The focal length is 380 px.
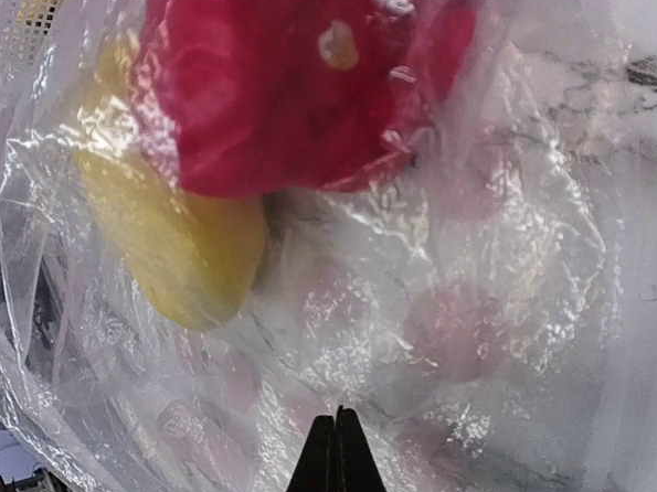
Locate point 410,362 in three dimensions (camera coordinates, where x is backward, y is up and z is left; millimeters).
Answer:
(-99, -32, -22)

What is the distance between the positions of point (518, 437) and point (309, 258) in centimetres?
8.0

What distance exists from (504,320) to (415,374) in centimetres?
2.9

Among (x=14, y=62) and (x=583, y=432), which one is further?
(x=14, y=62)

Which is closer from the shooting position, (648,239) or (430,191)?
(648,239)

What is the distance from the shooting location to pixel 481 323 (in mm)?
85

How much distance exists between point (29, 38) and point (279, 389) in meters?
0.49

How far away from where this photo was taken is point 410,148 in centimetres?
9.3

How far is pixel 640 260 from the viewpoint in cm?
6.1

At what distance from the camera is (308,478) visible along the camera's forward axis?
0.07 metres

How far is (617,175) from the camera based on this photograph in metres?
0.06

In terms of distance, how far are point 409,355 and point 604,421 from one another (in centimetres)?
5.5

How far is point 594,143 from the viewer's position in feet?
0.21

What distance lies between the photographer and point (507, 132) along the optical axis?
77 mm

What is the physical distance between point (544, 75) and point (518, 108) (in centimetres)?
1.0

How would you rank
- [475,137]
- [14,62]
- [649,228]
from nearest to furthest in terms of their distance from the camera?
[649,228], [475,137], [14,62]

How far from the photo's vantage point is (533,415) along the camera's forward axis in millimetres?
77

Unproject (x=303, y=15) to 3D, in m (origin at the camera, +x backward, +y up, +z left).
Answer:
(-0.077, 0.053, 0.006)

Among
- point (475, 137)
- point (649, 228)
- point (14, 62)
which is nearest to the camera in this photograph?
point (649, 228)

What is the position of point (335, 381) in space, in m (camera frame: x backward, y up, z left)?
(-0.117, -0.043, -0.002)

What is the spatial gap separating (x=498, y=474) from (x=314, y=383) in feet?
0.22

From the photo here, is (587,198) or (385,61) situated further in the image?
(385,61)

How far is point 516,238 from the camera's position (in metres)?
0.08
